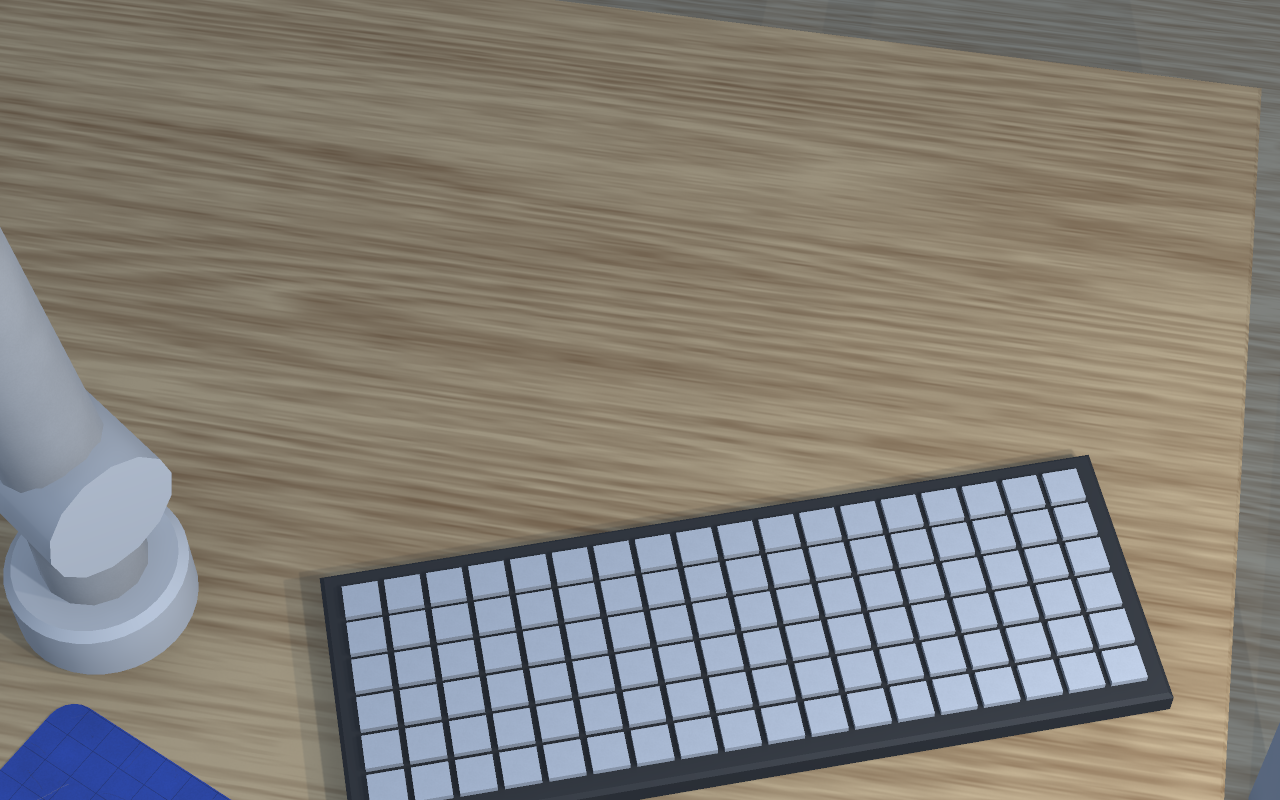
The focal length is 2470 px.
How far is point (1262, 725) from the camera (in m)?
1.97
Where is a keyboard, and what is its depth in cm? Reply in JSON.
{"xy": [742, 643], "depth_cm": 108.7}
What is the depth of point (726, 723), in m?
1.06
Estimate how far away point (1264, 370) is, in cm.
217.0
